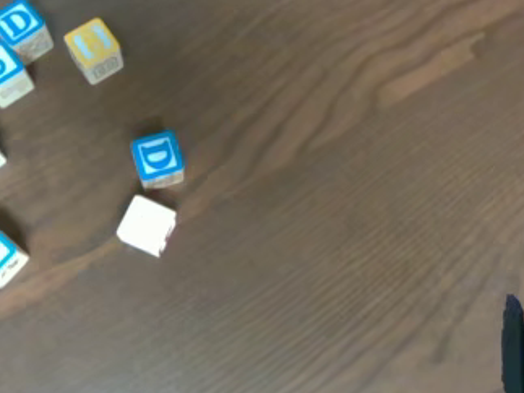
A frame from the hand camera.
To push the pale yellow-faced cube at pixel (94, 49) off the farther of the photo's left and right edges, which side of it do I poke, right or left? left
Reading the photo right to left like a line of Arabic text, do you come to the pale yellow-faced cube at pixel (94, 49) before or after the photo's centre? after
